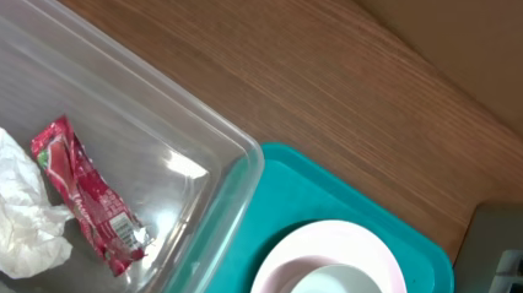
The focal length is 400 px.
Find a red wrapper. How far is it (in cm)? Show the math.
Pixel: (113, 229)
Endpoints: (43, 132), (135, 260)
Size in pixels = sqrt((135 - 43)^2 + (260 - 132)^2) = 158 px
Real size: about 12.7 cm
Depth = focal length * real size / size in pixels = 400 * 12.7 / 158 = 32.2 cm
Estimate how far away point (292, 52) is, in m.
0.427
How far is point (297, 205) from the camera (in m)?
0.418
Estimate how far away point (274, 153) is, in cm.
40.5
